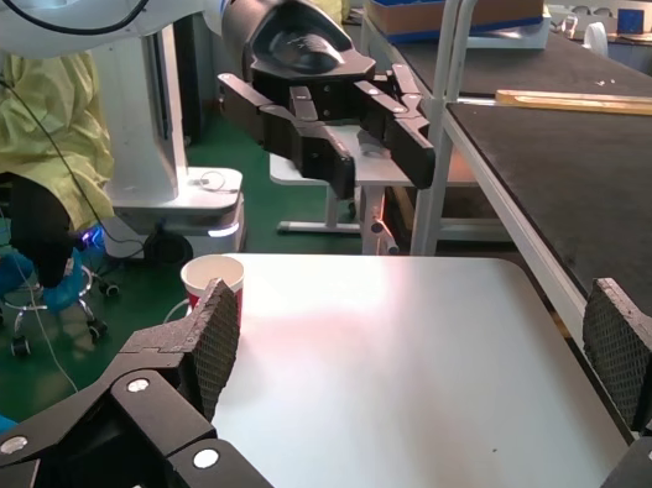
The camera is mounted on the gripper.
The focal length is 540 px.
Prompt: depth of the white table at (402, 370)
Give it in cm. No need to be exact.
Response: 73 cm.

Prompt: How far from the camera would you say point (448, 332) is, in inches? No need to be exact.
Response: 31 in.

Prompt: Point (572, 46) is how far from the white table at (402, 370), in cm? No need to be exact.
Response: 139 cm.

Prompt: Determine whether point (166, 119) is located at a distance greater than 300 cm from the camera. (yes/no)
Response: No.

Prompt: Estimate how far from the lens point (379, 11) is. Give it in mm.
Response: 1610 mm.

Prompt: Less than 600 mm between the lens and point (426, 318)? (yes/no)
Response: No.

